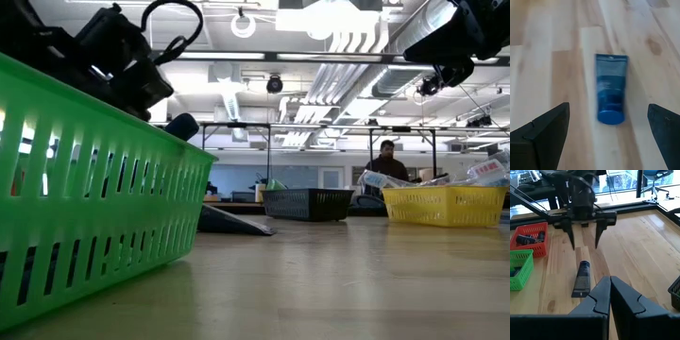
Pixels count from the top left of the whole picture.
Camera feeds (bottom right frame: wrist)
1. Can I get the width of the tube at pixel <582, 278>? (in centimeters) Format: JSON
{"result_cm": 4.0}
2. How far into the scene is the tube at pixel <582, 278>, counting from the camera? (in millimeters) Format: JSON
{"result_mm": 384}
